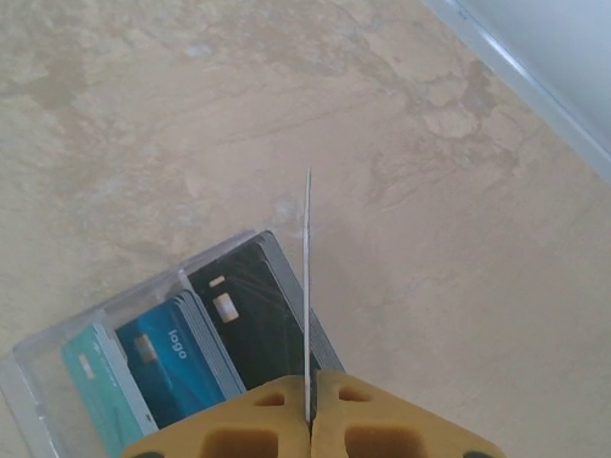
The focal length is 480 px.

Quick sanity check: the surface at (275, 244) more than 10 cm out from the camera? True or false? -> true
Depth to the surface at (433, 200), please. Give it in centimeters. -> 30.8
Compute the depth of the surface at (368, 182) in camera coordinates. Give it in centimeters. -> 29.6
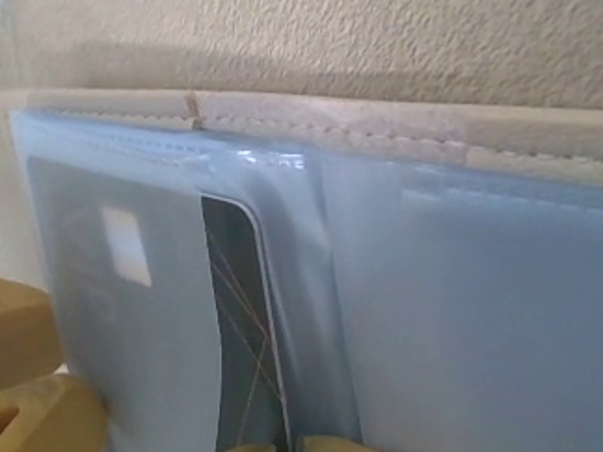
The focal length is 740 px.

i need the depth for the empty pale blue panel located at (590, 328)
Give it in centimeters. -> 6.0
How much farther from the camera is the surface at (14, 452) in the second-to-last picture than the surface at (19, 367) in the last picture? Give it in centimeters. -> 6.8
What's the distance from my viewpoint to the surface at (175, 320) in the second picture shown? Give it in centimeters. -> 10.2
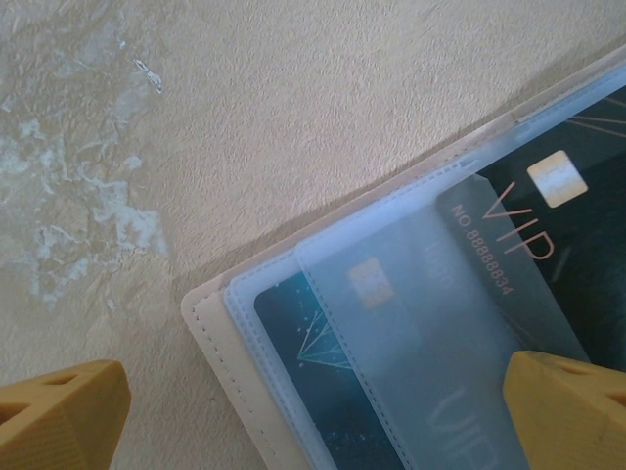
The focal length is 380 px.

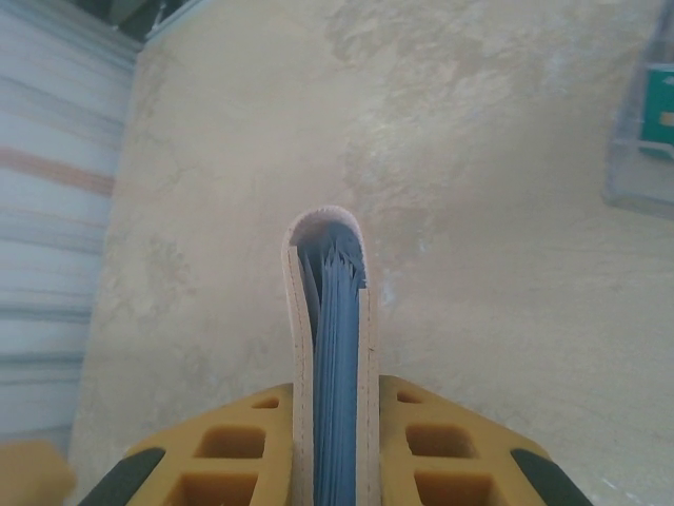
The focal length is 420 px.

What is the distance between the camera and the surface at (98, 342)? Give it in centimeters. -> 60.9
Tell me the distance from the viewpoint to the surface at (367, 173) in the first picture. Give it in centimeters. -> 29.7
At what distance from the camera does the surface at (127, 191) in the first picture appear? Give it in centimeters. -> 24.9
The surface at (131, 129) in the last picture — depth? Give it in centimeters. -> 67.1
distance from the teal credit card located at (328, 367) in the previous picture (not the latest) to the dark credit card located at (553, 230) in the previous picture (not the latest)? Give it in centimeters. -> 6.2
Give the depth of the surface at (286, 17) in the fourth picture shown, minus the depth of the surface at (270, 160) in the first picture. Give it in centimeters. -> 17.3
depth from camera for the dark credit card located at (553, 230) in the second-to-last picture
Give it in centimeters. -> 8.8
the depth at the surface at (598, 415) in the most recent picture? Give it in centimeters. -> 21.2
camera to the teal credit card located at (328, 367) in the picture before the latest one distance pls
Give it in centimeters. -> 9.2
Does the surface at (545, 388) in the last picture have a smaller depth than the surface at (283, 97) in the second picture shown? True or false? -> false
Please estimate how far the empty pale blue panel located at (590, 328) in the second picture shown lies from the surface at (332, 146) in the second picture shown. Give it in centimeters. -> 3.1
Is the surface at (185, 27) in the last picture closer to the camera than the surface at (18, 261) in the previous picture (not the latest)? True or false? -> false
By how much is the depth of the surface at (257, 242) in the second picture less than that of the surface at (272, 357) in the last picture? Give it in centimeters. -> 28.7
